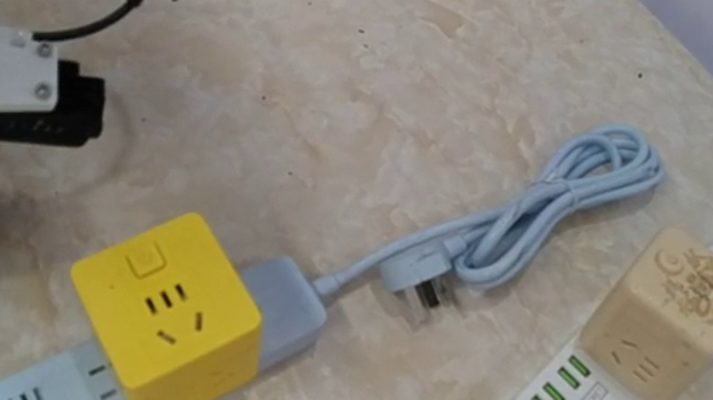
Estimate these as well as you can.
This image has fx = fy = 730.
**Question:** how wide the plug near (174, 316) is, in inches? Roughly is fine. Answer in JSON.
**Answer:** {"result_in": 2}

**Question:** How far off is the beige cube from whoever took this picture, in inches? Roughly is fine. Answer in JSON.
**Answer:** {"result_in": 12}

**Question:** Straight-line distance, the plug near (174, 316) to the beige cube near (671, 316), in inches? Roughly is fine. Answer in JSON.
**Answer:** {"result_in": 8}

